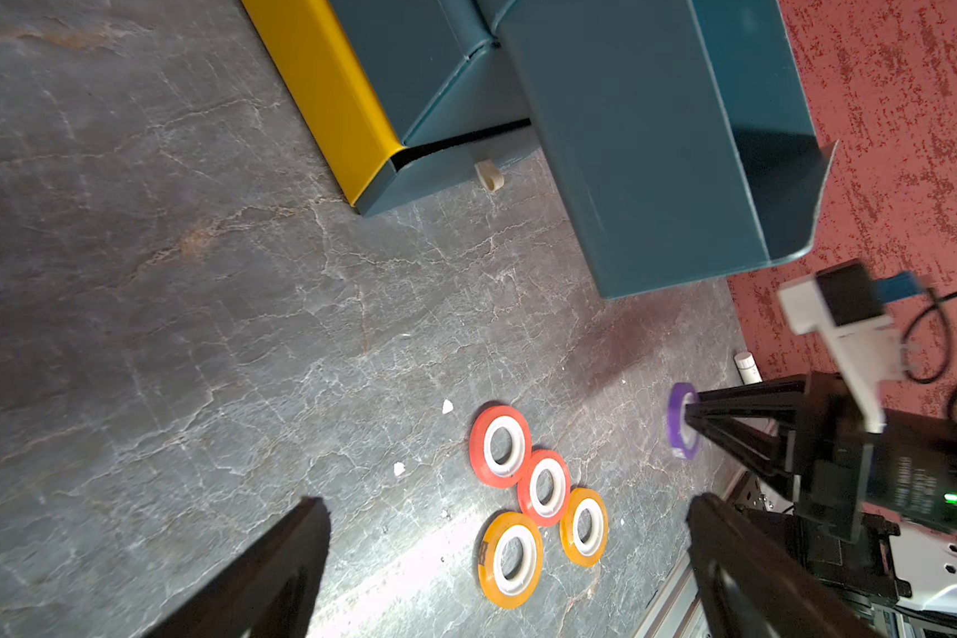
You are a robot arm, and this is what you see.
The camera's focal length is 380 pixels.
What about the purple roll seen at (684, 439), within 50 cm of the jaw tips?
yep

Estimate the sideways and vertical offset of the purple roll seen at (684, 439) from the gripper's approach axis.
right 13.8 cm; down 13.5 cm

